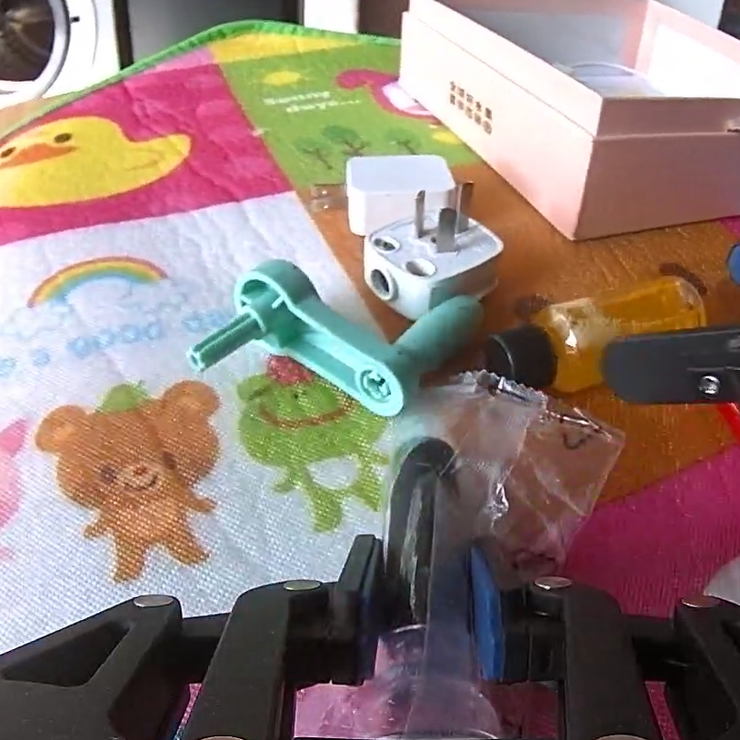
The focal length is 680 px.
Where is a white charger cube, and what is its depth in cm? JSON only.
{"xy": [385, 186], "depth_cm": 27.2}
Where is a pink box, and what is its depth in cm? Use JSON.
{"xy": [683, 125], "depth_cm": 26.7}
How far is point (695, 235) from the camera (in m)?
0.307
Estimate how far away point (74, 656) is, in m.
0.076
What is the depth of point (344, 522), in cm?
18.1
